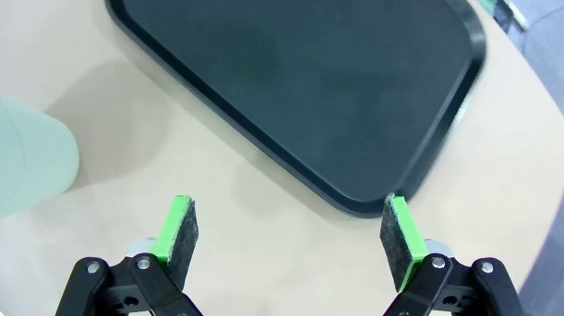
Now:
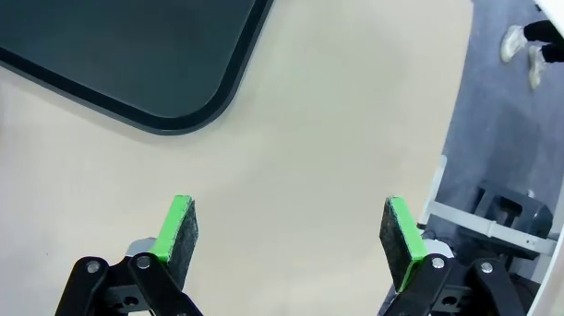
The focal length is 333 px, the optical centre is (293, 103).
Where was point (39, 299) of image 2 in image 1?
out of view
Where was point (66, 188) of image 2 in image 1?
[225, 241]
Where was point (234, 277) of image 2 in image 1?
out of view
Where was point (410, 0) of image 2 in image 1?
[541, 136]
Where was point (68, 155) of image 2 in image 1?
[240, 208]
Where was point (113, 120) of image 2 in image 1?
[301, 188]
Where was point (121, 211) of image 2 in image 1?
[276, 276]
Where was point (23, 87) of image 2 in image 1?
[207, 122]
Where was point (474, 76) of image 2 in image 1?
hidden
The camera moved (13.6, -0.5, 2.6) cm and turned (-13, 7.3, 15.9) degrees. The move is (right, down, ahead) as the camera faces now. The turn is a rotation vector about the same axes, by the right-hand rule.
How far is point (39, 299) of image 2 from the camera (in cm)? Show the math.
Same point in image 1: out of view, so can't triangulate
Depth ≈ 21.8 cm
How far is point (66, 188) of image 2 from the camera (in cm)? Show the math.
Same point in image 1: (225, 241)
Lens distortion: too large to triangulate
Depth ≈ 23.8 cm
